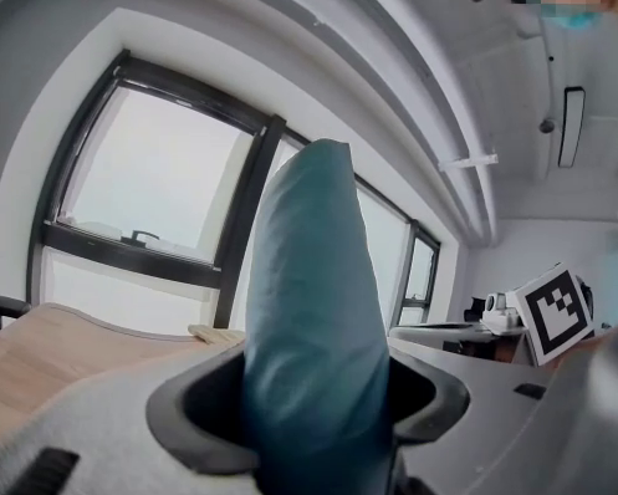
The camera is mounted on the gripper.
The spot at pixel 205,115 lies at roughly 29 in from the camera.
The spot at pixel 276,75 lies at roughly 25 in from the camera.
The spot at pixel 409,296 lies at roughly 81 in from the camera.
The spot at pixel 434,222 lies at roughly 70 in from the camera.
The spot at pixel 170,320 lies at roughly 29 in from the camera.
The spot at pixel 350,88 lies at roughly 34 in from the camera.
